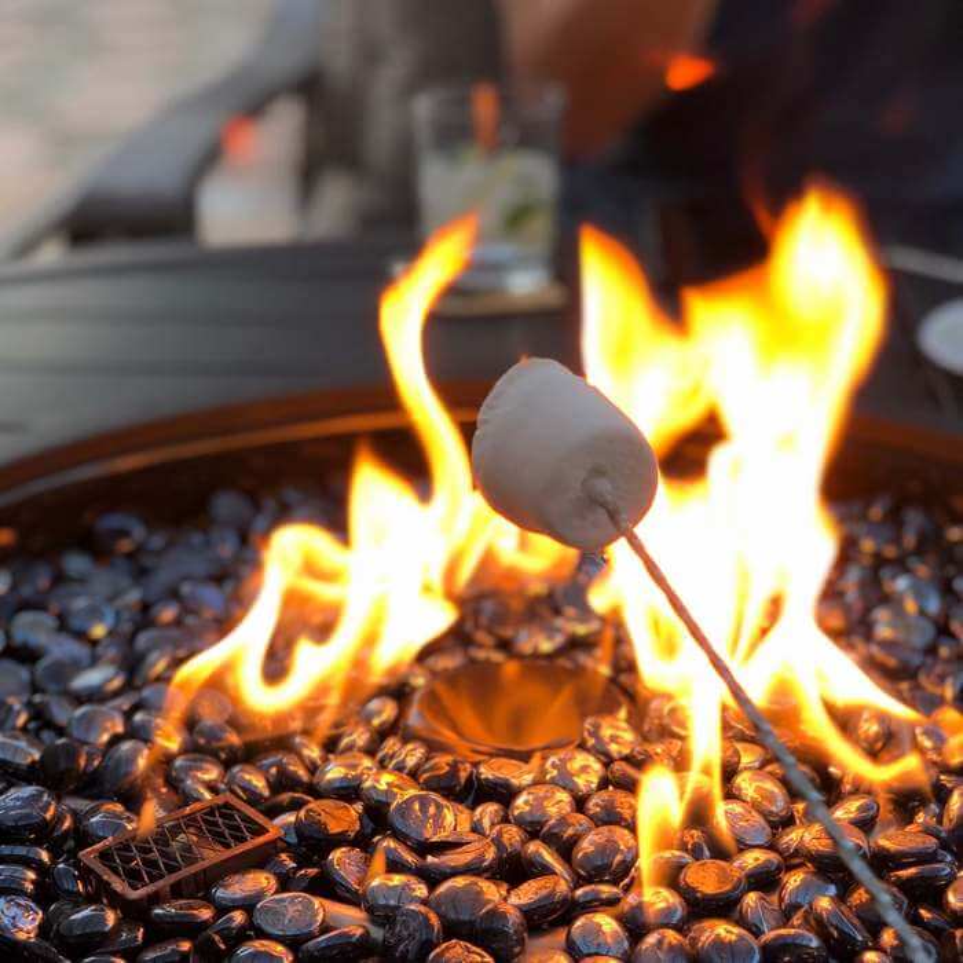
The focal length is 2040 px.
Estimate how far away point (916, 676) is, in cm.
62.3
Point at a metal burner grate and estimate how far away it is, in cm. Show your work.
Position in the image: (182, 850)
Edges: (96, 877), (275, 826)
Span in pixels = sqrt((275 - 96)^2 + (877 - 826)^2) = 186 px
Actual span ≈ 4.7 cm
Depth = focal length * actual span / span in pixels = 2040 * 4.7 / 186 = 51.5 cm
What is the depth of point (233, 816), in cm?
53.7
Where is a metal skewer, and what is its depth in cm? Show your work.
Position in the image: (765, 729)
Edges: (592, 482), (926, 960)
Span in pixels = sqrt((926 - 592)^2 + (960 - 482)^2) = 583 px
Actual span ≈ 13.0 cm
Depth = focal length * actual span / span in pixels = 2040 * 13.0 / 583 = 45.5 cm
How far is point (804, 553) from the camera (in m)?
0.658
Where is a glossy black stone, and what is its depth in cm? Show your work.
Position in the image: (289, 916)
Edges: (251, 916), (323, 916)
Span in pixels = 323 - 251 = 72 px
Actual span ≈ 1.8 cm
Depth = focal length * actual span / span in pixels = 2040 * 1.8 / 72 = 51.0 cm
